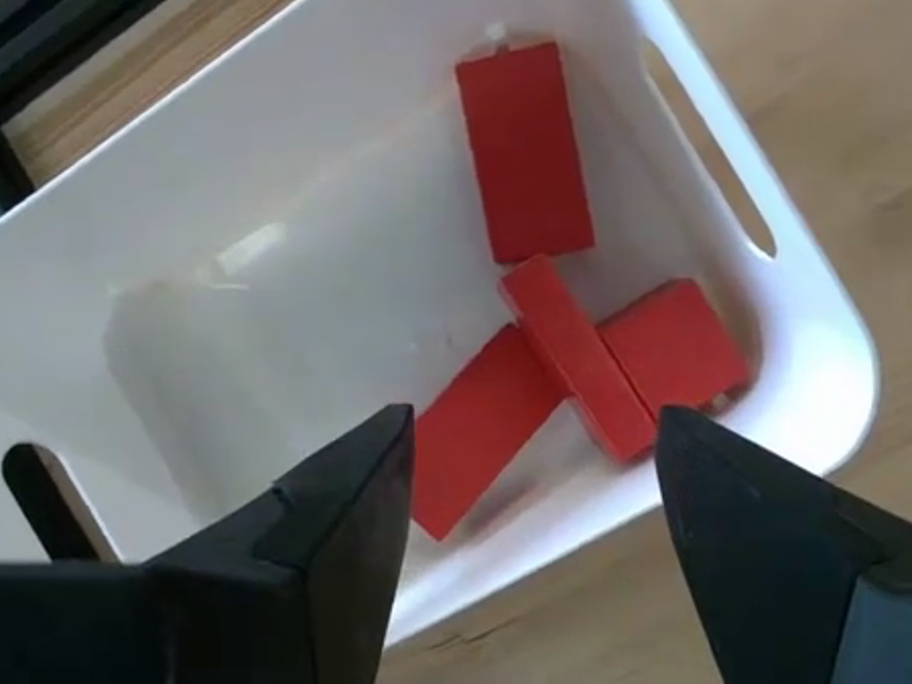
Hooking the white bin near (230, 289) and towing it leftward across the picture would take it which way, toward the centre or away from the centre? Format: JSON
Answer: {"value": "away from the centre"}
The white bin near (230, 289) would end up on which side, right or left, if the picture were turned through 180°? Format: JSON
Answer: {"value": "right"}
